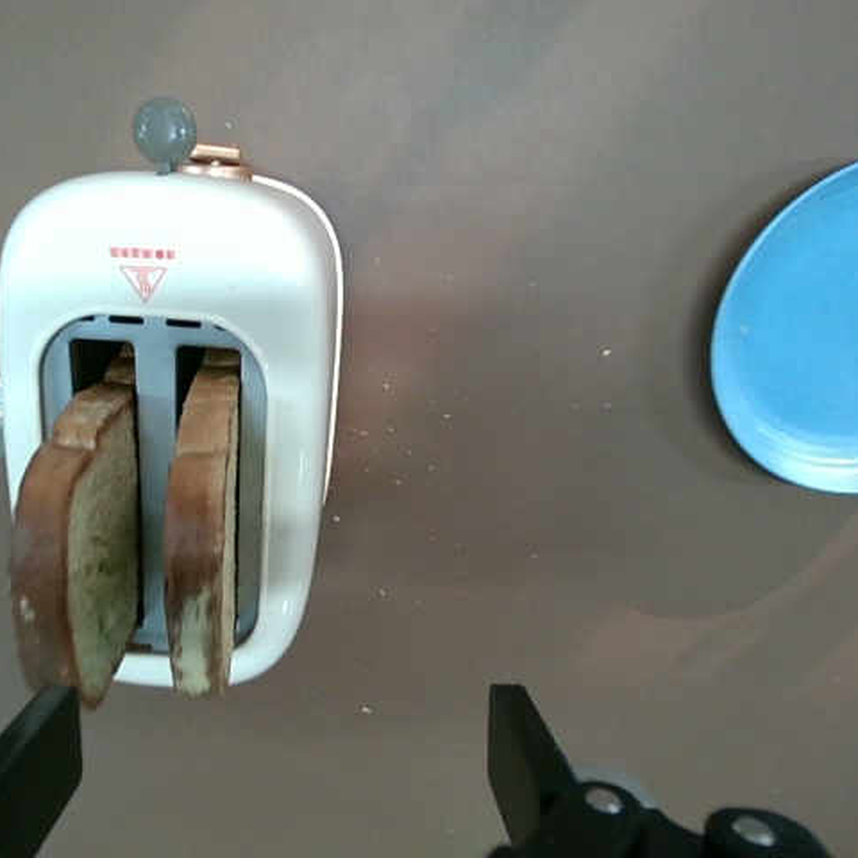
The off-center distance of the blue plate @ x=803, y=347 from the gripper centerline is 11.6 inches right.
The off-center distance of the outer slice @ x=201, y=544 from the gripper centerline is 1.2 inches left.
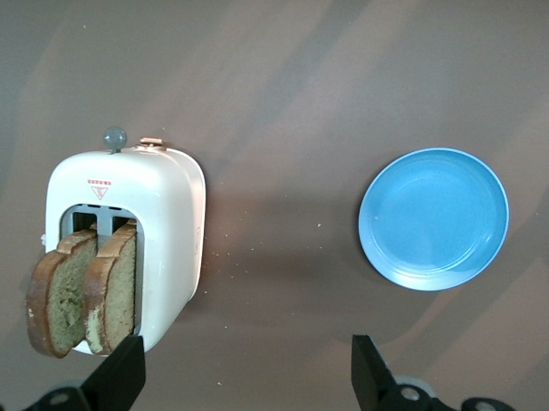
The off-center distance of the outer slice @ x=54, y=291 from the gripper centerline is 7.1 inches left.
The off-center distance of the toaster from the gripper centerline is 4.4 inches left.
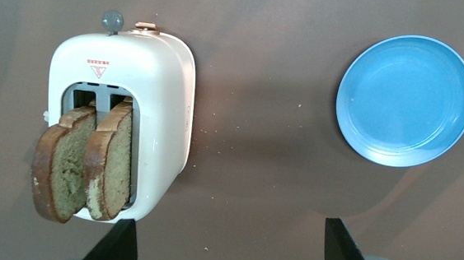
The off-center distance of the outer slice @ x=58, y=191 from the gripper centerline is 7.0 inches left.
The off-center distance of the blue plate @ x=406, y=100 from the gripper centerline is 9.7 inches right.
